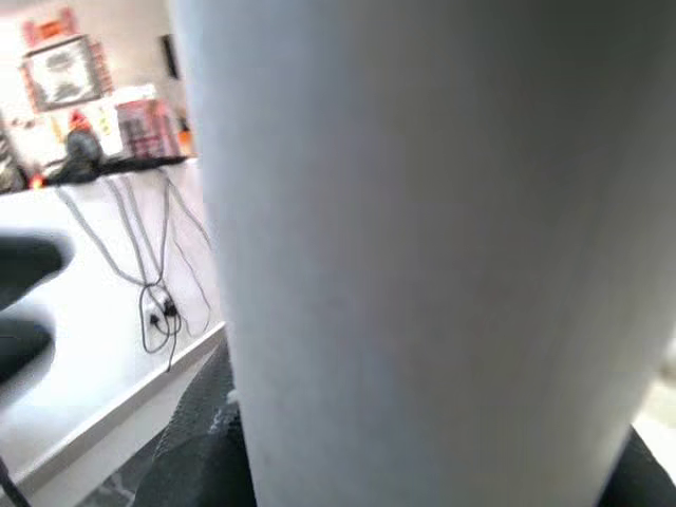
When you look at this picture and think about how far things are from the camera, which would you say is nearer, the leg near (423, 254) or the point at (187, 420)?
The leg near (423, 254).
Measure how much further back the point at (645, 449) is relative to the point at (332, 63). No need to be exact.
2 centimetres.
Estimate the camera's range to the point at (578, 439). No need to be exact.
6 centimetres.
What's the range from the camera to the point at (298, 406)? No need to be exact.
6 centimetres.
